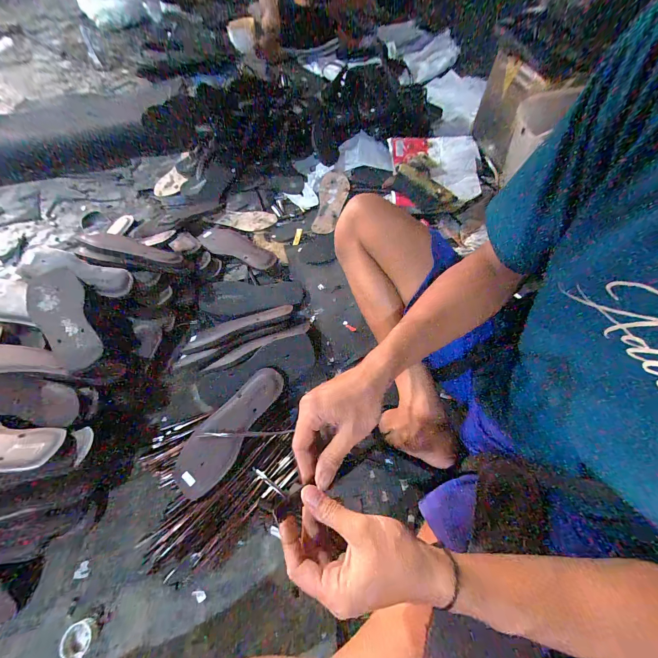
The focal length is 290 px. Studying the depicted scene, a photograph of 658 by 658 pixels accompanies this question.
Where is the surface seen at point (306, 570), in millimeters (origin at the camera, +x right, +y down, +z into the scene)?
(-19, 203, 246)

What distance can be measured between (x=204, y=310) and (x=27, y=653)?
58.9 centimetres

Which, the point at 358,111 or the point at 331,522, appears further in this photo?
the point at 358,111

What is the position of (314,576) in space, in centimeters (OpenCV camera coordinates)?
(-1.2, 20.8, 24.5)

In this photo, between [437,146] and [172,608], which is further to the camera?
[437,146]

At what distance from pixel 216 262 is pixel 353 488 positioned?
1.948 ft

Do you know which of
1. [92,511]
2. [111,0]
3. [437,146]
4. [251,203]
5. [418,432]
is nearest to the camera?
[418,432]

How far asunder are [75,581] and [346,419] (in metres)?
0.548

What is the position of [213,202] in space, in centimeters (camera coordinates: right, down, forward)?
(-36.2, -39.7, 91.4)

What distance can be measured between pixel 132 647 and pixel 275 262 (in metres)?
0.733

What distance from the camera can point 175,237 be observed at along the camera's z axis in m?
0.718

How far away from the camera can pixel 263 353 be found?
59.4 cm

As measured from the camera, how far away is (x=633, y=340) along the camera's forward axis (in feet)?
0.695

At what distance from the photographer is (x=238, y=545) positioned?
19.10 inches

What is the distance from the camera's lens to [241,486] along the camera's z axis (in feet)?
1.672

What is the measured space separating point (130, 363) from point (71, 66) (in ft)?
5.742

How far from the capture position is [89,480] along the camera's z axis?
0.501 meters

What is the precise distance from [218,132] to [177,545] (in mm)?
1006

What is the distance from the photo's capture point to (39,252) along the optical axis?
603 mm

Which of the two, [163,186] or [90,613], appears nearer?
[90,613]

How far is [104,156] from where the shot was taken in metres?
0.891

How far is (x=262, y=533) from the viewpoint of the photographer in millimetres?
492

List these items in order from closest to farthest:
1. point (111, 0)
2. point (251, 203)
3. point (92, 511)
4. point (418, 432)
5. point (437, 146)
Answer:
point (418, 432)
point (92, 511)
point (437, 146)
point (251, 203)
point (111, 0)
